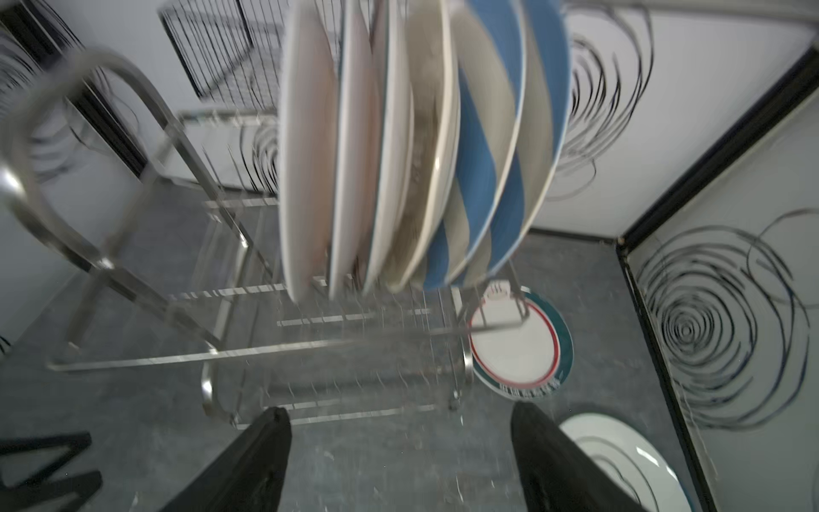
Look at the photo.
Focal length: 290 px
How far into the scene is the dish rack at (359, 356), counting from the camera? Use inches.

19.6 inches

How far away is the white plate at (308, 100) from the hand's fingertips? Use inches.

5.1 inches

Is the dish rack at (359, 356) found on the right side of the jaws from the camera's view? (yes/no)

no

